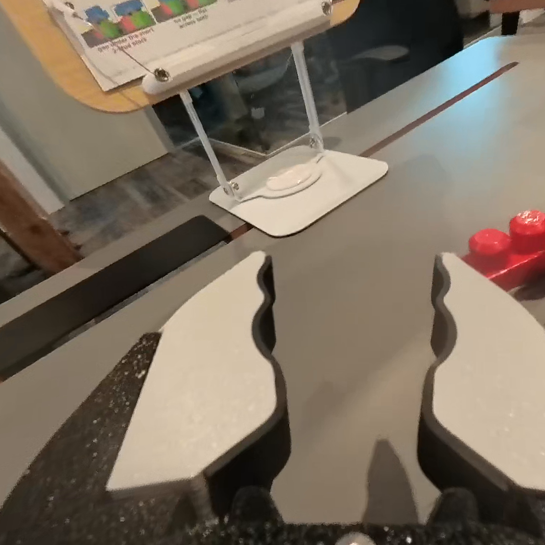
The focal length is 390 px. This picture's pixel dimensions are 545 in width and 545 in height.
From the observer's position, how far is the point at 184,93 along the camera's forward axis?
431mm

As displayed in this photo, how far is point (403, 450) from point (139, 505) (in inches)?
6.70

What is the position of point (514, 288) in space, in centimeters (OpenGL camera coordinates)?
(16.8, -1.1, -24.3)

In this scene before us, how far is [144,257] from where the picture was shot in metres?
0.508

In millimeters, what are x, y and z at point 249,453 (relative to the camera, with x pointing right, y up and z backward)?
(-3, -31, -69)

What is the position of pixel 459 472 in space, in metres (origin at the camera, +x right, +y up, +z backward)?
(0.033, -0.035, -0.062)

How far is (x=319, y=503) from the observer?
0.642ft

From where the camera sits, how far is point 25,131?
11.086 ft

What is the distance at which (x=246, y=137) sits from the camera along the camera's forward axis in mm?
3348

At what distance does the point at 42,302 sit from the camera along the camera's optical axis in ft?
1.685

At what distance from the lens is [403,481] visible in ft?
0.605

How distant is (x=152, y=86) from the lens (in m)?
0.395

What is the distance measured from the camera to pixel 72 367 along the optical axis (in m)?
0.384

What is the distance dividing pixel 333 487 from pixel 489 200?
0.280 m
